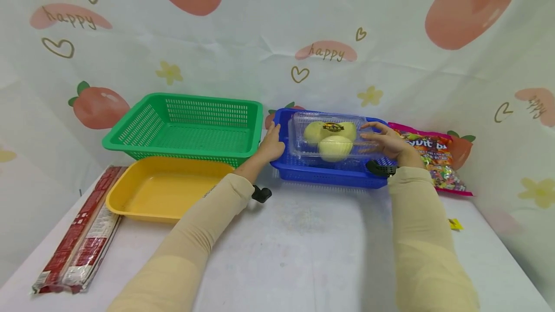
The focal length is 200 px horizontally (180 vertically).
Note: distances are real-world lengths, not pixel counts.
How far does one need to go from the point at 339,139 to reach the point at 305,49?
0.265 m

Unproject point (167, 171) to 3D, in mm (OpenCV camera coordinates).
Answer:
(-285, 44, 509)

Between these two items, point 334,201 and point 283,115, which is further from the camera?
point 283,115

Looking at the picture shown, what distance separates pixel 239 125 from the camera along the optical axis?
26.94 inches

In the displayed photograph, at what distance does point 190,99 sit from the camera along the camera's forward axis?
1.993 feet

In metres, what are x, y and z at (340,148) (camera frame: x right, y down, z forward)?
(0.154, -0.022, 0.519)

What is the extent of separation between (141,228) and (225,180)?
0.749 feet

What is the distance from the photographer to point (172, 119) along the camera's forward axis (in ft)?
2.154

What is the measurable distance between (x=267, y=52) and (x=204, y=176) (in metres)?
0.389

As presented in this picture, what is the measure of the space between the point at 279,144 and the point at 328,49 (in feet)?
0.985

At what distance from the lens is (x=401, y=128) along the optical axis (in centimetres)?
68.9

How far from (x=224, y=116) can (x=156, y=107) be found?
19.9 centimetres

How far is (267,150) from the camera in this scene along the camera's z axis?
43.5cm

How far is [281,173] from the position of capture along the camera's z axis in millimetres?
517

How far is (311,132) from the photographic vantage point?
1.763 ft

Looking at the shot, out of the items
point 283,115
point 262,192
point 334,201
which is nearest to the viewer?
point 262,192

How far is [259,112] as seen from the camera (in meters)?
0.594

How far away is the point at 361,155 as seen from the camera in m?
0.517

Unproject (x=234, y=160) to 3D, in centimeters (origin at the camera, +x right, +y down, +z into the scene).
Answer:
(-11.6, 1.3, 50.9)

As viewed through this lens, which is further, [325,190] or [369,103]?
[369,103]

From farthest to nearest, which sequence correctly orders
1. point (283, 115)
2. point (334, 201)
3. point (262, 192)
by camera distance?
point (283, 115) > point (334, 201) > point (262, 192)

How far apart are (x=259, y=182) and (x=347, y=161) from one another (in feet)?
0.801
